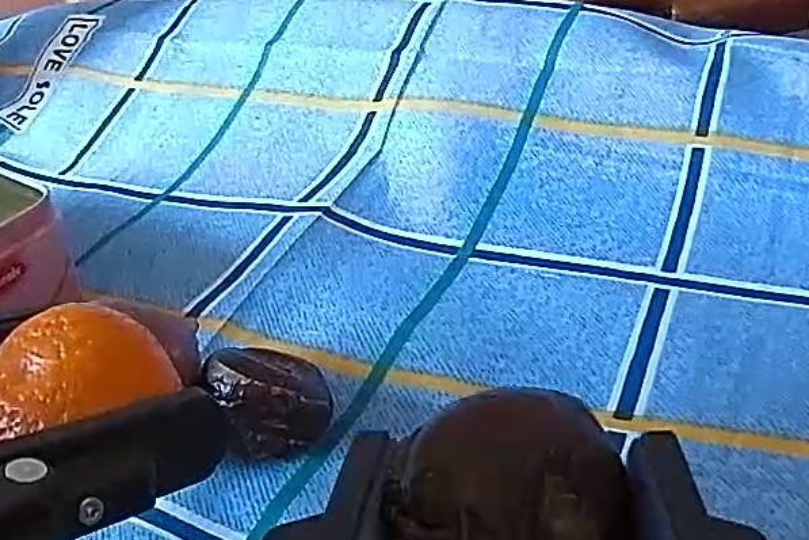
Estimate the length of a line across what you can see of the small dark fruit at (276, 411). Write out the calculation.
Actual size: about 3.3 cm
Edges: (249, 347), (295, 455)
Size in pixels = sqrt((295 - 249)^2 + (455 - 347)^2) = 117 px
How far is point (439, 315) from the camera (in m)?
0.283
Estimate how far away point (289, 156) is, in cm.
38.0
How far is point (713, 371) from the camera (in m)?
0.250
